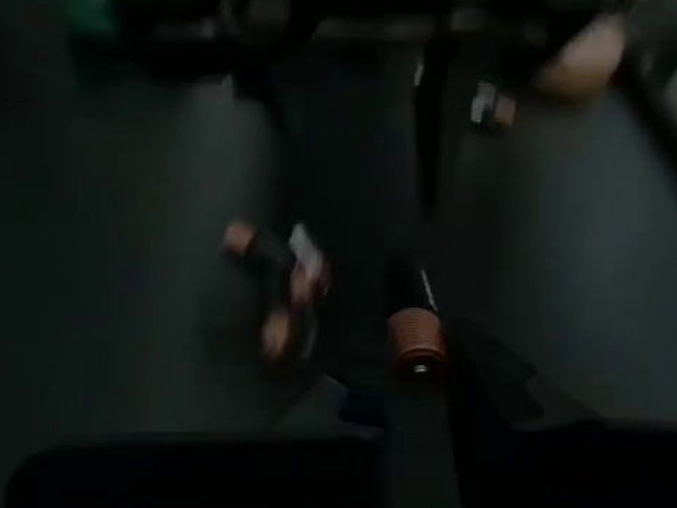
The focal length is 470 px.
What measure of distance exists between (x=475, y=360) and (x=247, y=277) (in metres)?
0.225

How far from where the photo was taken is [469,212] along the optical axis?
352mm

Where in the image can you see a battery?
(415, 336)

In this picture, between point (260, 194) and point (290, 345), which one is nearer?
point (290, 345)

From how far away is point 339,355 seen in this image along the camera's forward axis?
0.267 m

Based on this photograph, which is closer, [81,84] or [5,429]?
[5,429]

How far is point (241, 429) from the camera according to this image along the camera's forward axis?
237mm

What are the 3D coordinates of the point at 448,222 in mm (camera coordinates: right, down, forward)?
(81, -23, 342)

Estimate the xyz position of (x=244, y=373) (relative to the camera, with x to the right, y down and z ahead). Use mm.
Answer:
(-50, 64, 254)

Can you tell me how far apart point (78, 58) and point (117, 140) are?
10.3 cm

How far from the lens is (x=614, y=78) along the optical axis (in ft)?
1.692

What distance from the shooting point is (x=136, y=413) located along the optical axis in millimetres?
234

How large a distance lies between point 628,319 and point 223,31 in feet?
1.027

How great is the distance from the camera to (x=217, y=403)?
24.2cm

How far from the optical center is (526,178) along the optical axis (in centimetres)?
38.7

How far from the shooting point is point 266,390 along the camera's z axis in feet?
0.820

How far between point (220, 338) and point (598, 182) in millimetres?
345
